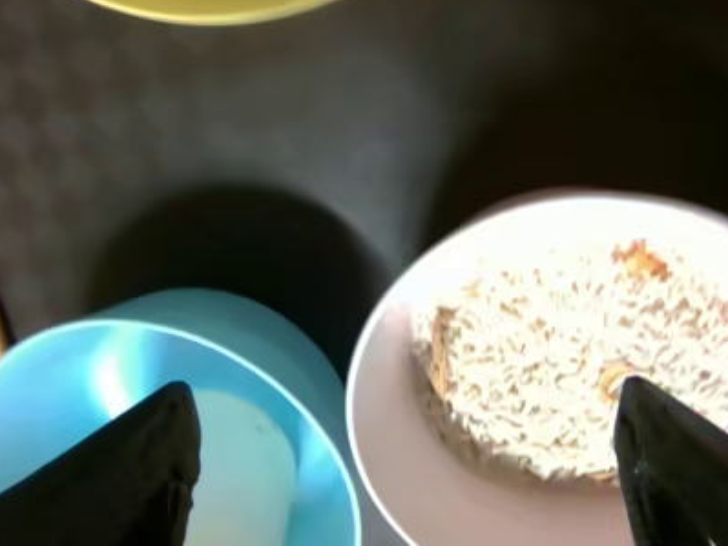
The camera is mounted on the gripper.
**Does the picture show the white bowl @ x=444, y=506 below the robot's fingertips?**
Yes.

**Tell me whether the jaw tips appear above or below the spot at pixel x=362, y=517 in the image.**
The jaw tips appear above the spot at pixel x=362, y=517 in the image.

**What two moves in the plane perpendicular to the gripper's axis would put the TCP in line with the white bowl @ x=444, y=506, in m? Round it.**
Shift 0.01 metres to the right and 0.08 metres down.

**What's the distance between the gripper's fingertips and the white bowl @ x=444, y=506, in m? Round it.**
Roughly 0.09 metres.

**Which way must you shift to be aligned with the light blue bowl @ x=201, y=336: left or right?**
Looks like left.

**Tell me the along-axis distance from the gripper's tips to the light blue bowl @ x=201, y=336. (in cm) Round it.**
6 centimetres along the approach axis.

